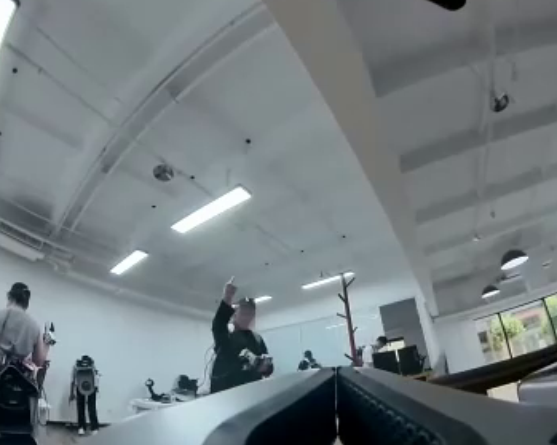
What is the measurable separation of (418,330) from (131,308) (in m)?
6.890

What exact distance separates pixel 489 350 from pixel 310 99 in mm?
7464

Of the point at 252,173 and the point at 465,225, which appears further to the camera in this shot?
the point at 465,225

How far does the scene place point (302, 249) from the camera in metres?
5.570

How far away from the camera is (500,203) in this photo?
3739 mm

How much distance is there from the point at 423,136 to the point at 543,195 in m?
3.787

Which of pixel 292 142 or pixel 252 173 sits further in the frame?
pixel 252 173

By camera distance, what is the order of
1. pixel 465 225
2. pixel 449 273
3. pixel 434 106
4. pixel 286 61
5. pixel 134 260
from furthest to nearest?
pixel 449 273
pixel 465 225
pixel 134 260
pixel 434 106
pixel 286 61

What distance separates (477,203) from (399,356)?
3.357m

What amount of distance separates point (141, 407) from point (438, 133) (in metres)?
6.122

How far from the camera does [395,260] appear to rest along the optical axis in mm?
5578

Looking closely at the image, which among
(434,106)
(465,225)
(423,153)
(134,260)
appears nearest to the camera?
(434,106)

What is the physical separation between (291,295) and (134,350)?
4.318 m

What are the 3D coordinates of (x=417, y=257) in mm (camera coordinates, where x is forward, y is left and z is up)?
(2852, -1852, -449)

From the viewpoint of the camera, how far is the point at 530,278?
4.359m

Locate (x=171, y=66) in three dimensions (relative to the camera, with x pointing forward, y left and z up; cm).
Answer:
(216.4, 107.7, 150.3)

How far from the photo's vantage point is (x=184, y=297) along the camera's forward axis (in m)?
6.476

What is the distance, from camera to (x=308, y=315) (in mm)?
6170

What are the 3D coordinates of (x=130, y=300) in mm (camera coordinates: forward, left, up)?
(5555, 3724, -1795)

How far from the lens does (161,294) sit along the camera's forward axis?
5.988 meters

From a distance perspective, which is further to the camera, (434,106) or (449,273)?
(449,273)

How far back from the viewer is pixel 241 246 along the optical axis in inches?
209.94

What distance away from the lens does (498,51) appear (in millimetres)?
1705
